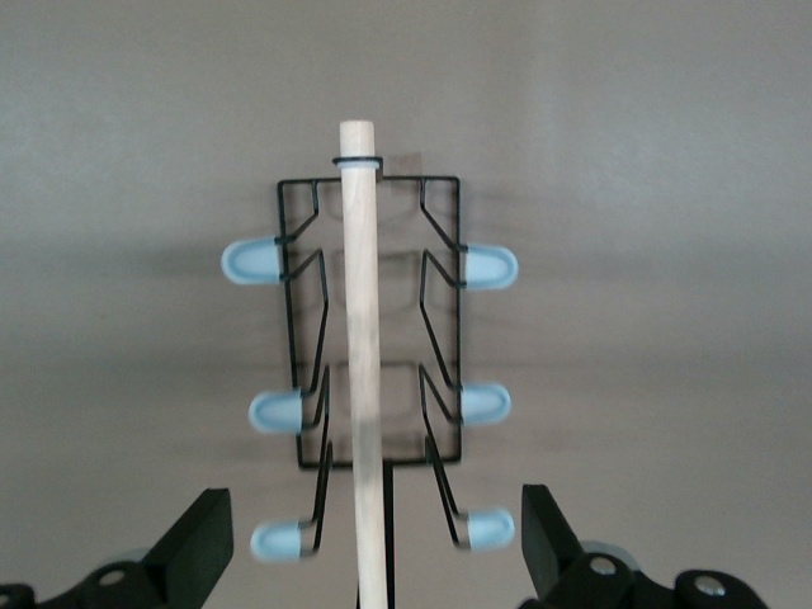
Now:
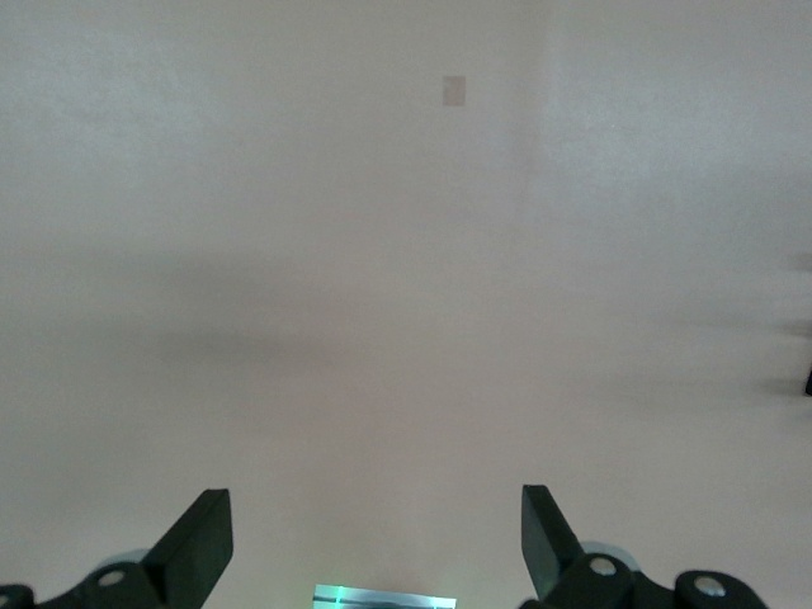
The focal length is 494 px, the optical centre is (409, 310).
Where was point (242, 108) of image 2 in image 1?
[102, 226]
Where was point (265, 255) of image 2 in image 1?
[163, 423]
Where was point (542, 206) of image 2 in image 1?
[545, 320]
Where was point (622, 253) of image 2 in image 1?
[660, 371]
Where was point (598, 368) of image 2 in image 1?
[639, 521]
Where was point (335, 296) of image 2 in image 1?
[268, 467]
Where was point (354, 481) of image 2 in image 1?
out of view
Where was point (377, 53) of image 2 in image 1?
[289, 133]
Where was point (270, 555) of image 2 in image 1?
out of view
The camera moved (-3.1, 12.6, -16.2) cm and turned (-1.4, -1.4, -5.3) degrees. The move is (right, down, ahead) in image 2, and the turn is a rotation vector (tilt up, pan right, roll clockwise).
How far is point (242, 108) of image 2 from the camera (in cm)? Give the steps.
Match in image 1: (102, 226)
Lens distortion: small
Corrected for the turn = (102, 226) rotated by (1.4, 1.4, 5.3) degrees = (126, 188)
Disparity in x = 126 - 242 = -116 px
Pixels from centre = 126 - 409 = -283 px
Depth = (focal length · move right - pixels from centre · move ahead) / disparity = (494 · (-3.1) - (-283) · (-16.2)) / (-116) = (-1531.4 - 4584.6) / (-116) = -6116 / (-116) = 52.7 cm
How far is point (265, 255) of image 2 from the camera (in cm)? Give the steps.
Match in image 1: (163, 423)
Lens distortion: small
Corrected for the turn = (163, 423) rotated by (1.4, 1.4, 5.3) degrees = (170, 387)
Disparity in y = 387 - 255 = 132 px
Pixels from centre = 387 - 310 = 77 px
Depth = (focal length · move down - pixels from centre · move ahead) / disparity = (494 · 12.6 - 77 · (-16.2)) / 132 = (6224.4 - (-1247.4)) / 132 = 7471.8 / 132 = 56.6 cm
